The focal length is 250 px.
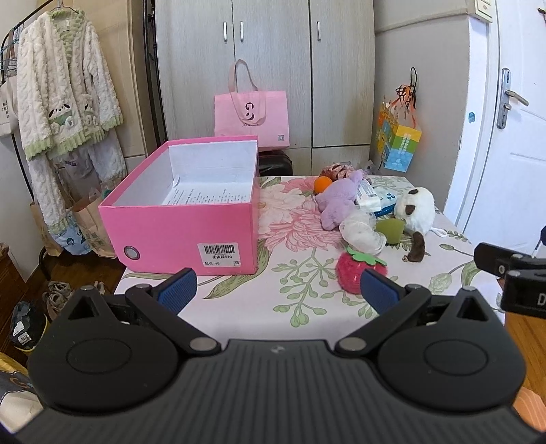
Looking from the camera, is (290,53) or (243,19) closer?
(243,19)

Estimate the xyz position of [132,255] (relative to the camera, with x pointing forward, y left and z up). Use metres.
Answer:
(0.308, 0.198, -0.063)

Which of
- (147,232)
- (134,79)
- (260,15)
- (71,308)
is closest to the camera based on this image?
(71,308)

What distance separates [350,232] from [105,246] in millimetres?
1169

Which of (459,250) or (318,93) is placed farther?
(318,93)

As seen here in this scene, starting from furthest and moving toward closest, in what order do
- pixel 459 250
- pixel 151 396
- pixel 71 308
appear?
pixel 459 250, pixel 71 308, pixel 151 396

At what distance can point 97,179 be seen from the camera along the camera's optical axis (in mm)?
1178

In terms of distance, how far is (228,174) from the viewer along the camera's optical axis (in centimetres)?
55.0

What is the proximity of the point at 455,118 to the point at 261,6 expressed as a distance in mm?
912

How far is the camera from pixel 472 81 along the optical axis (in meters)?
0.53

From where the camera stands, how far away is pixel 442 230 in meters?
0.39

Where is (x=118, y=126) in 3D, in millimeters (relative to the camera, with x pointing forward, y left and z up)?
(1109, 828, 444)

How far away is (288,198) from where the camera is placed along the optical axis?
507 millimetres

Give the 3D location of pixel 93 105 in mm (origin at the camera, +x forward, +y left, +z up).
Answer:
(868, 832, 478)

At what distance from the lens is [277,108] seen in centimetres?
102.4

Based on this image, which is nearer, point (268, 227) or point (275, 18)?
point (268, 227)

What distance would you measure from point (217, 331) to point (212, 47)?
1.11m

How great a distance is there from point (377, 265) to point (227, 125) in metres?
0.90

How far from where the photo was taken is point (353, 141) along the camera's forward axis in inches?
50.49

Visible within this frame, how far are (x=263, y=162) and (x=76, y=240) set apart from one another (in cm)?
105.0

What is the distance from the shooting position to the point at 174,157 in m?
0.52

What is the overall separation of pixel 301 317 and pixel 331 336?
0.138 feet

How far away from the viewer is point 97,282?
1.05m
